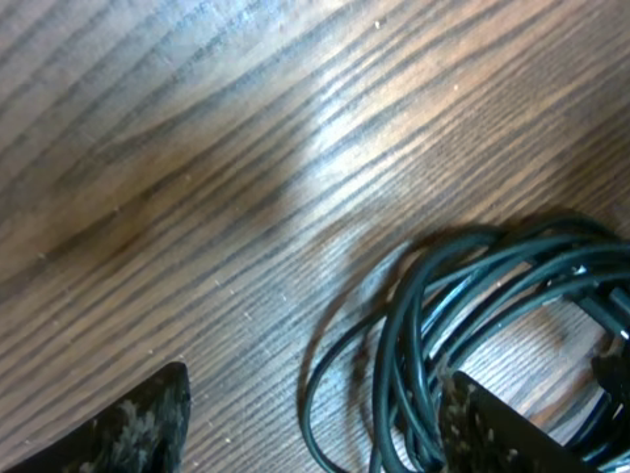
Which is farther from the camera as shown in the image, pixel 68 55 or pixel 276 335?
pixel 276 335

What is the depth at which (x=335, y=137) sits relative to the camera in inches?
5.03

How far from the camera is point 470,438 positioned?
3.06 inches

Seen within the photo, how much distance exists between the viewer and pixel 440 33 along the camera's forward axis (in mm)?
126

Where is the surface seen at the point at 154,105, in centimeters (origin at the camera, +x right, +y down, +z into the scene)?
(-4.3, -3.5, 11.5)

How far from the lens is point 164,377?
8.4 cm

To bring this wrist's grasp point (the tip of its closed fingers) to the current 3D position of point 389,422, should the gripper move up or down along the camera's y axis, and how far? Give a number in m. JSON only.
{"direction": "down", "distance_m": 0.032}

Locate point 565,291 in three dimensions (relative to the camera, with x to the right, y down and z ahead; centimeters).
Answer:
(8.9, 1.9, 14.9)

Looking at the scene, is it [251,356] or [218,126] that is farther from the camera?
[251,356]

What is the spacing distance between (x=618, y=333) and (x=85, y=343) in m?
0.189

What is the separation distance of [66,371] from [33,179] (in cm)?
5.8

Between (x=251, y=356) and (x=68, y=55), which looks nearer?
(x=68, y=55)

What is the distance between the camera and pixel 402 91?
128mm

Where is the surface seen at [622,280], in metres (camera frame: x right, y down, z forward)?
(0.111, 0.016, 0.151)

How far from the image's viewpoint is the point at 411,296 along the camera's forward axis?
139 mm

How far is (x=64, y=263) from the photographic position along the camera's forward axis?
0.121 metres

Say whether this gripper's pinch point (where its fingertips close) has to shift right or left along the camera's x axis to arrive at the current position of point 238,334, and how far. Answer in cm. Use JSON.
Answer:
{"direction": "left", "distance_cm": 2.5}

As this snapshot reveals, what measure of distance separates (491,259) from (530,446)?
0.294 feet

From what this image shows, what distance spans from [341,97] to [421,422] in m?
0.112

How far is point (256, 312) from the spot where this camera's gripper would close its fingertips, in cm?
4.8

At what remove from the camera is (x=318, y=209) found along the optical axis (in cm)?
13.3

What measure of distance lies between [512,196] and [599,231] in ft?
0.129

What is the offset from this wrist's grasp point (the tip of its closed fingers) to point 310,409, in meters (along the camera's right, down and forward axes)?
(-0.002, 0.027, 0.056)

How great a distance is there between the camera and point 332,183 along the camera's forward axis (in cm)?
13.1

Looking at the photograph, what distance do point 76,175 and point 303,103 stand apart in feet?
0.214
